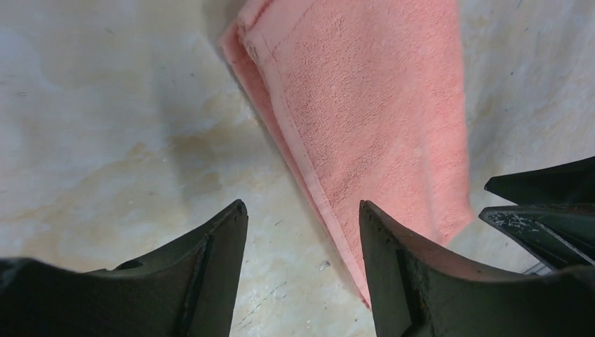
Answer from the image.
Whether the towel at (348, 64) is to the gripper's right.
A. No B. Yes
B
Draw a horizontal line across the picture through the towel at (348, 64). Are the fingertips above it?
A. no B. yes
A
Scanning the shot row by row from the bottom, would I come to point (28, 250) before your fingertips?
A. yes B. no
A
